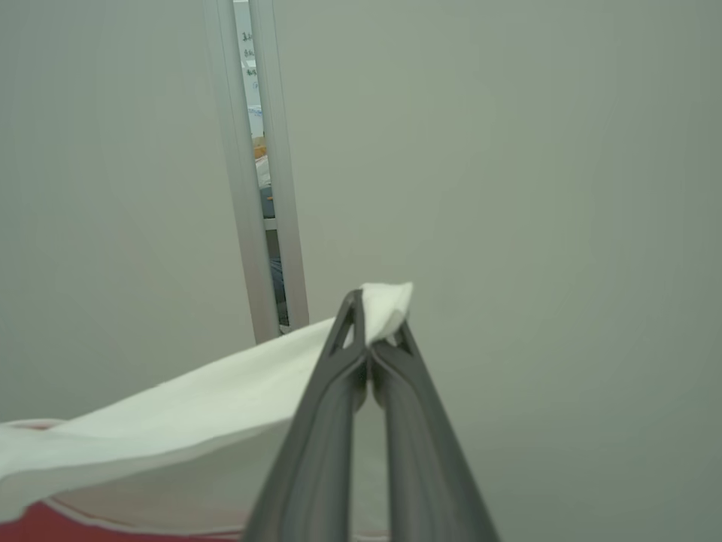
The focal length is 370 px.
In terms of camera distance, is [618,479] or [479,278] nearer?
[479,278]

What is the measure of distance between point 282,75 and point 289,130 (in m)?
0.075

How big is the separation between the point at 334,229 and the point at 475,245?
0.686 feet

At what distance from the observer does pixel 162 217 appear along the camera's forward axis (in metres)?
0.534

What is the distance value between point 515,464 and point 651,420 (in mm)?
232

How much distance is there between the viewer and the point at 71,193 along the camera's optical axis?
0.523 meters

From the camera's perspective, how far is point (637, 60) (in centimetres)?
50.2

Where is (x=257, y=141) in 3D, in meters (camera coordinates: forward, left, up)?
(0.526, 0.148, 0.185)

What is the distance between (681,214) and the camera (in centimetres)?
53.7

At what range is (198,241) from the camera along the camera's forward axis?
541 millimetres

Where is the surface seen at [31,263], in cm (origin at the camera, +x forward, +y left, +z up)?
(53.3, 49.3, 1.1)

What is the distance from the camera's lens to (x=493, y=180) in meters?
0.532

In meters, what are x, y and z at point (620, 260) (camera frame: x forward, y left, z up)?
(0.550, -0.387, 0.016)

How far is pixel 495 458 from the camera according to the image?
60.2cm

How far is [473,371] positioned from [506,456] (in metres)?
0.160

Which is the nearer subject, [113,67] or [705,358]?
[113,67]

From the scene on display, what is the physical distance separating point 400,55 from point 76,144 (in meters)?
0.477

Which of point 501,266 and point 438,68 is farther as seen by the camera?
point 501,266

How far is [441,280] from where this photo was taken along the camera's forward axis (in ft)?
1.825

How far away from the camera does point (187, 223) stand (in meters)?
0.537

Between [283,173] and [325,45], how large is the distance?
0.183 meters
